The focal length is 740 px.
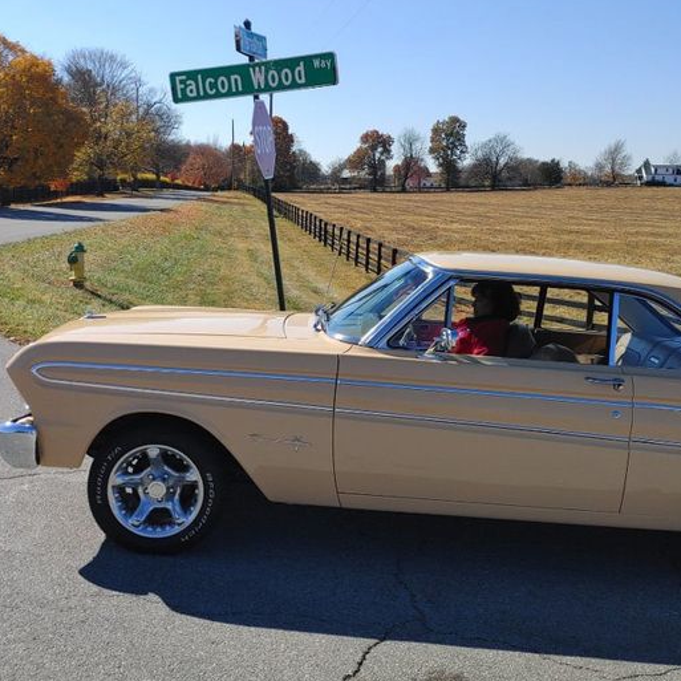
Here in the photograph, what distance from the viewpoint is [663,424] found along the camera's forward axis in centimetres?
356

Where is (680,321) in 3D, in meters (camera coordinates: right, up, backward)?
(1.78, 0.10, -3.85)

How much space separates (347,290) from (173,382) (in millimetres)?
13896

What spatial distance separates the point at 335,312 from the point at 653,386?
1.77 metres

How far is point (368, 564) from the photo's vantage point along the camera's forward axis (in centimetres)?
384

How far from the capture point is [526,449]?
358 cm

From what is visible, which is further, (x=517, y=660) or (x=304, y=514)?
(x=304, y=514)

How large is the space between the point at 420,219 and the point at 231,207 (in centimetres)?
1496

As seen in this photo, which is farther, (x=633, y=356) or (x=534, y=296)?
(x=534, y=296)

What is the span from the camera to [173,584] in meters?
3.54

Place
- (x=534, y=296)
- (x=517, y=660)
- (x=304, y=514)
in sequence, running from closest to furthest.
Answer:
(x=517, y=660) < (x=304, y=514) < (x=534, y=296)

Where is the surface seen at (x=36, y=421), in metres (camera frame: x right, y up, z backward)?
(-1.55, -0.41, -3.82)

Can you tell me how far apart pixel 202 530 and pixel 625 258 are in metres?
31.3

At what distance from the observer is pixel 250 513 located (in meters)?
4.39

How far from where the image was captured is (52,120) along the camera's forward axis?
164 ft

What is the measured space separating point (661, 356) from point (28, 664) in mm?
3286

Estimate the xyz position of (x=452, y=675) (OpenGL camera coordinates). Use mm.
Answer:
(448, -1343, -2997)

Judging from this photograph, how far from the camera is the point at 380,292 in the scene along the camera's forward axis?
4.19 meters

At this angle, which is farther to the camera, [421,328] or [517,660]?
[421,328]

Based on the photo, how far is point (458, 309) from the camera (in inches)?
384

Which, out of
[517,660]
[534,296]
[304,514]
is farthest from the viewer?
[534,296]

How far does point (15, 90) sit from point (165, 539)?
51.7m

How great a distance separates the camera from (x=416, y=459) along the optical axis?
11.9 ft
